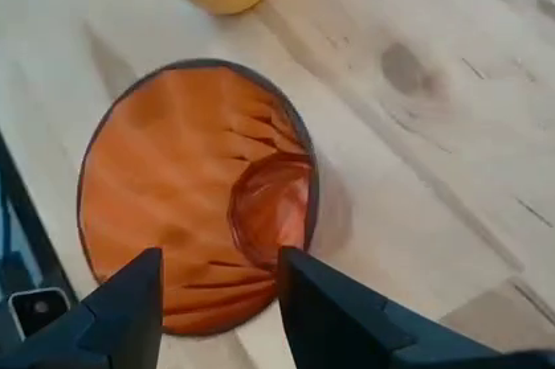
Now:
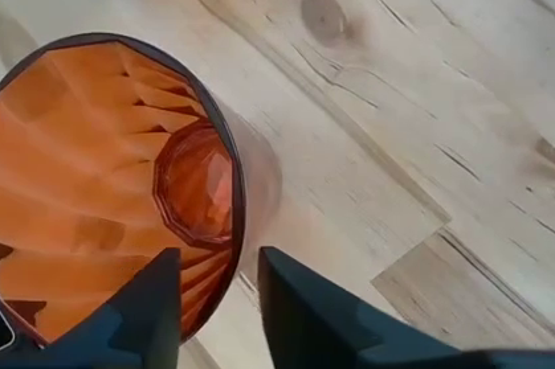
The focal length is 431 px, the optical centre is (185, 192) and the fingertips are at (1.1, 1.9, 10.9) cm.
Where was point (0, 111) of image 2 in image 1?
[118, 117]
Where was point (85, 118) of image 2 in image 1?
[182, 135]
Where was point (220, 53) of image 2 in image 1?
[301, 95]
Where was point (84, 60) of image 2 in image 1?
[191, 83]
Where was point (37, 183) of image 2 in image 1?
[135, 183]
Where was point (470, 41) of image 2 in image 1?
[551, 97]
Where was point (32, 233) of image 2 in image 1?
[125, 225]
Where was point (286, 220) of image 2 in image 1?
[352, 253]
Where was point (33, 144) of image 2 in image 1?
[137, 150]
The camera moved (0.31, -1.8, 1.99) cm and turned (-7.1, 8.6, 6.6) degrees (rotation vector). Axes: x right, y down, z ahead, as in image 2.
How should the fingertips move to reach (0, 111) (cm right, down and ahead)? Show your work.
Same point in image 1: (118, 117)
Lens distortion: small
Corrected for the turn = (118, 117) rotated by (7.1, -8.6, -6.6) degrees = (35, 69)
Shift in y = 69 - 111 = -42 px
Pixels from centre = 69 - 192 = -123 px
Depth = (focal length · move down - pixels from centre · move ahead) / shift = (431 · (-1.8) - (-123) · 1.99) / (-42) = (-775.8 - (-244.77)) / (-42) = -531.03 / (-42) = 12.6 cm
Right of the camera = (x - centre x) · depth / focal length = (0 - 185) · 12.6 / 431 = -5.4 cm
Down from the camera = (y - centre y) · depth / focal length = (111 - 192) · 12.6 / 431 = -2.4 cm
From the fingertips = (right, down, depth) - fingertips = (-5.4, -2.4, 12.6) - (1.1, 1.9, 10.9) = (-6.5, -4.3, 1.7) cm
Between the fingers? no
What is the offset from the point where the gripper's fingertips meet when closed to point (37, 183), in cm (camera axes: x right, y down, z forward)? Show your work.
Same point in image 1: (135, 183)
Lens distortion: small
Corrected for the turn = (135, 183) rotated by (7.1, -8.6, -6.6) degrees = (63, 138)
Shift in y = 138 - 183 = -45 px
Pixels from centre = 138 - 192 = -54 px
Depth = (focal length · move down - pixels from centre · move ahead) / shift = (431 · (-1.8) - (-54) · 1.99) / (-45) = (-775.8 - (-107.46)) / (-45) = -668.34 / (-45) = 14.9 cm
Right of the camera = (x - centre x) · depth / focal length = (37 - 185) · 14.9 / 431 = -5.1 cm
Down from the camera = (y - centre y) · depth / focal length = (183 - 192) · 14.9 / 431 = -0.3 cm
From the fingertips = (right, down, depth) - fingertips = (-5.1, -0.3, 14.9) - (1.1, 1.9, 10.9) = (-6.2, -2.2, 4.0) cm
Between the fingers? no
